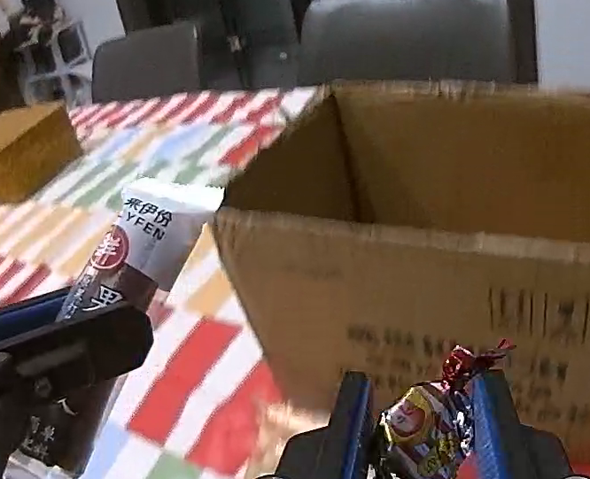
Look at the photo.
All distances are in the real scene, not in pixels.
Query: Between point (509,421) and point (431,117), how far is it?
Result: About 256mm.
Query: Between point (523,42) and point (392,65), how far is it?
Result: About 695mm.
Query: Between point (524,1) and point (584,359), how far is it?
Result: About 1297mm.
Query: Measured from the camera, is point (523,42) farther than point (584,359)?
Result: Yes
